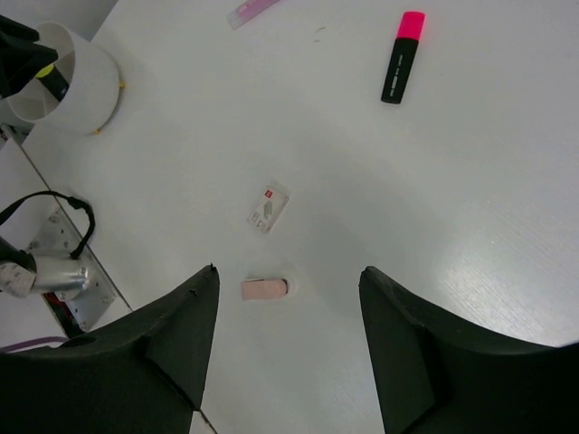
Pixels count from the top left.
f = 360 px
Tell me the distance from the viewpoint to the surface at (5, 181). About 65.8 cm from the camera.
How much is the distance from the surface at (5, 181) to the surface at (311, 324)? I'd say 63.7 cm.
What distance separates the surface at (89, 258) from the camera? About 56.6 cm.
Along the viewing direction, how far away is the surface at (522, 45)? Looks like 37.7 cm.
